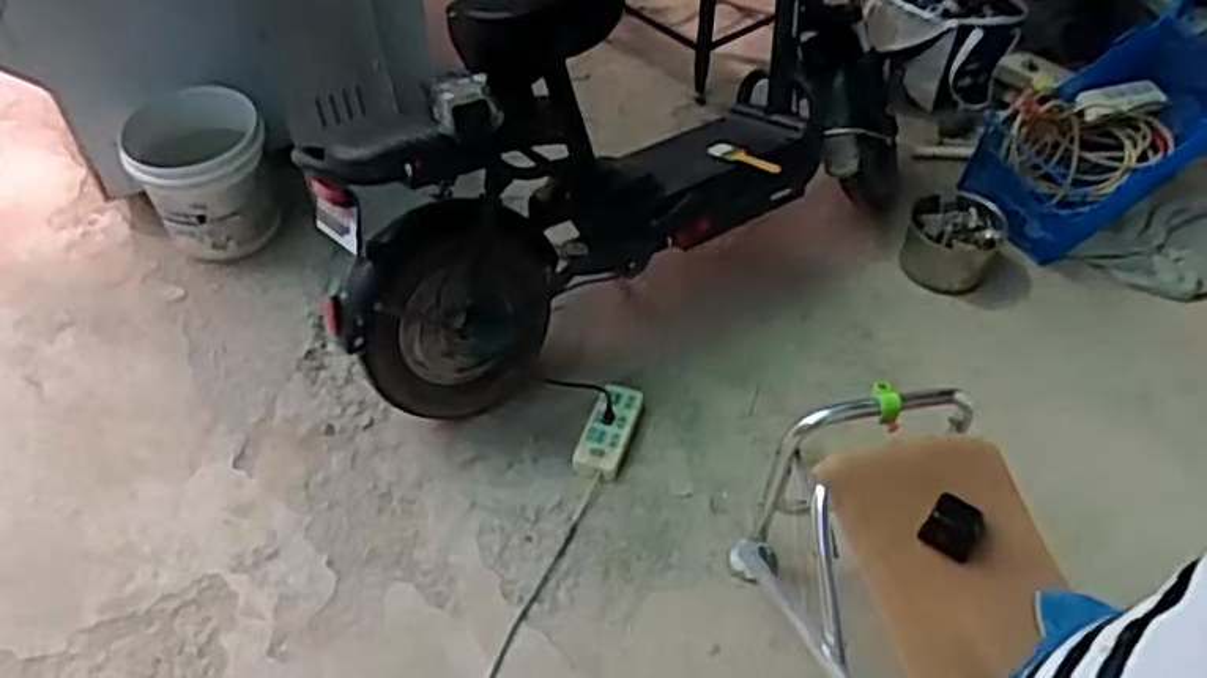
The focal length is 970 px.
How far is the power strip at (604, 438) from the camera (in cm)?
172.5
